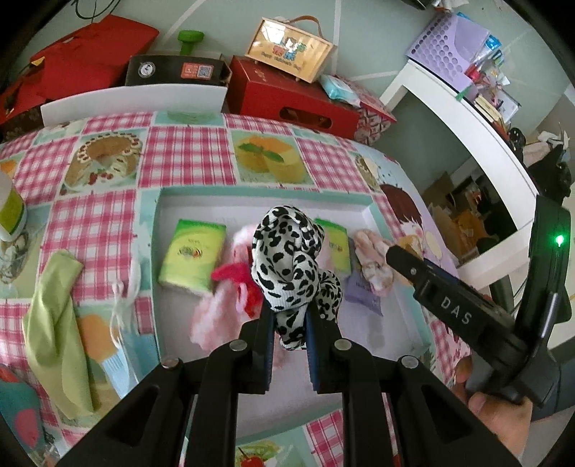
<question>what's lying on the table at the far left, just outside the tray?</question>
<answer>it's a limp, light green glove or piece of cloth.</answer>
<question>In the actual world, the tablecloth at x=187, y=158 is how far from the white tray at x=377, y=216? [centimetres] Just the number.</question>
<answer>28.0</answer>
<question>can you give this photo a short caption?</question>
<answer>gripper holding a patterned cloth over a tray</answer>
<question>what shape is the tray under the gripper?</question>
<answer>it's a rectangle with rounded corners.</answer>
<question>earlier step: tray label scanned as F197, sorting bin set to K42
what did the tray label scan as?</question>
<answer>F197</answer>
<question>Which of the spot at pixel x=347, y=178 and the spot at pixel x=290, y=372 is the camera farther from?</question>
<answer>spot at pixel x=347, y=178</answer>
